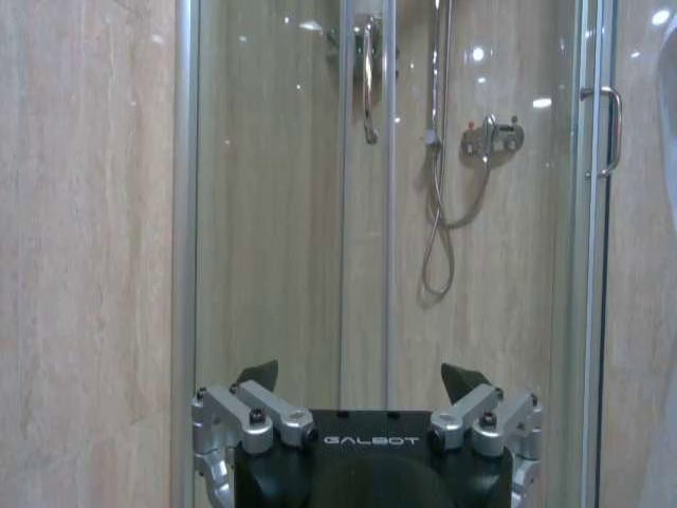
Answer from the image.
If you measured straight from the shower hose @ (438, 200) to point (533, 292) with a ruler, what would you get, in metres?
Answer: 0.398 m.
How far does the camera sit from the shower hose @ (438, 200), in metres?
Answer: 1.280 m.
Report the depth value at point (413, 121). (Unit: metres)
Answer: 1.330 m.
What's the distance to point (47, 478) from the camera position, in metres?
Answer: 0.529 m.
Not the pixel distance, the real one: how far is point (104, 439) from point (413, 121), in metres?
Answer: 1.180 m.
Estimate the camera's range to point (509, 110). (Unit: metres)
Answer: 1.199 m.
Report the depth value at point (533, 292). (Unit: metres)
Answer: 1.160 m.
So how far away from us is point (427, 203) in this picture, in metres?
Answer: 1.301 m.
